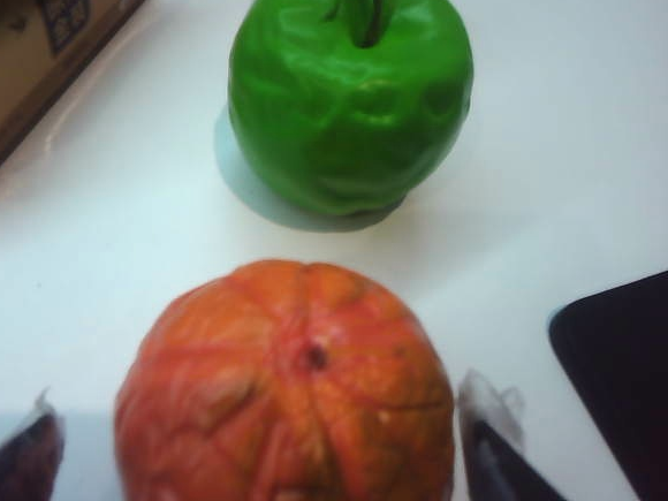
[INFO] Vertical direction from the gripper's centerline to the wrinkly orange-red orange in wrist view: Up.
[INFO] the wrinkly orange-red orange lateral displacement from the fingertips: Right by 0.006 m.
